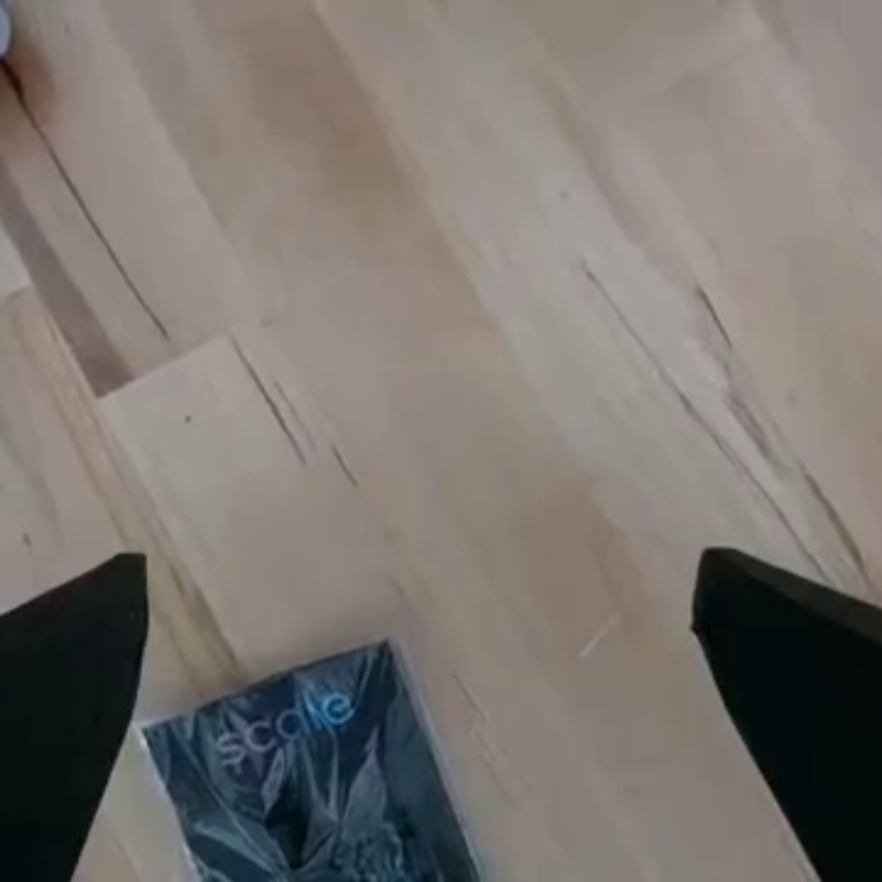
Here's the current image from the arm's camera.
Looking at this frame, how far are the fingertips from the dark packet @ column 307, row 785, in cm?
8.5 centimetres.
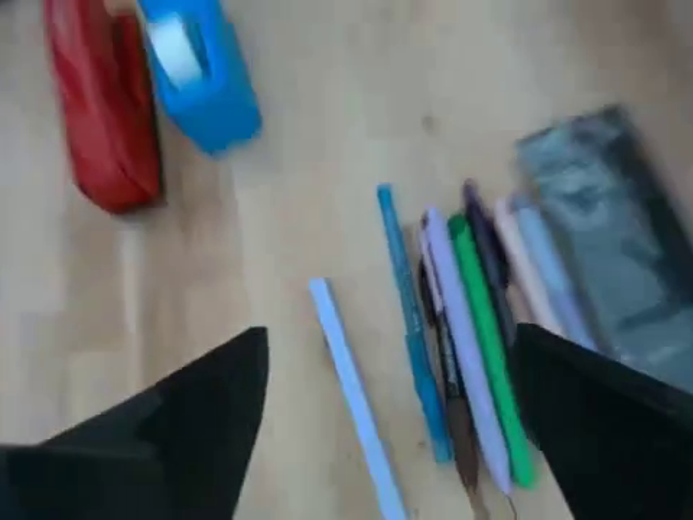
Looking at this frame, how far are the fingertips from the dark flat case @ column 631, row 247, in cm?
17.3 centimetres.
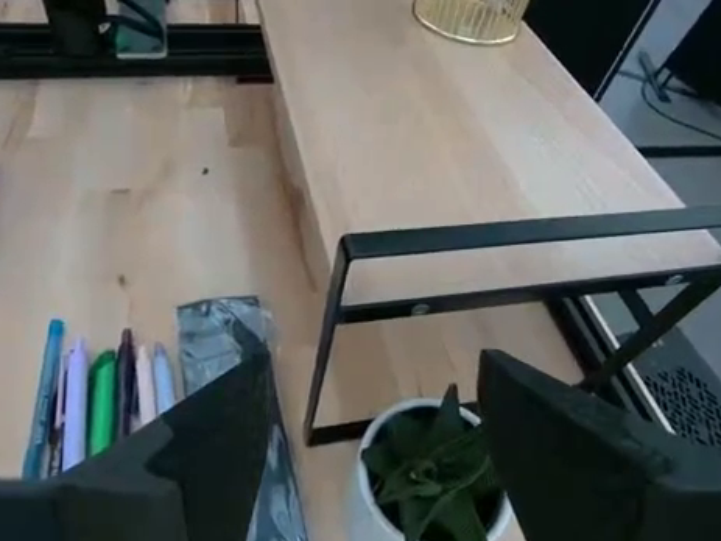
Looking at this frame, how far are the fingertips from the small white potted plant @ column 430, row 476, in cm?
13.9 centimetres.
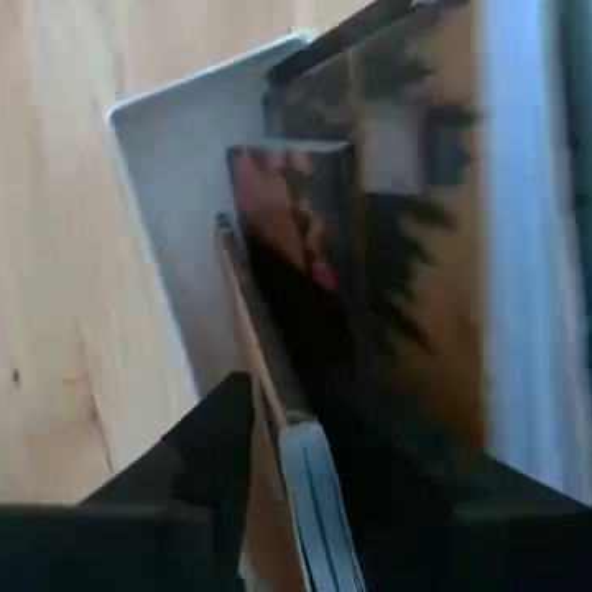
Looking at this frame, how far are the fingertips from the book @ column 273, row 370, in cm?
0.6 centimetres.
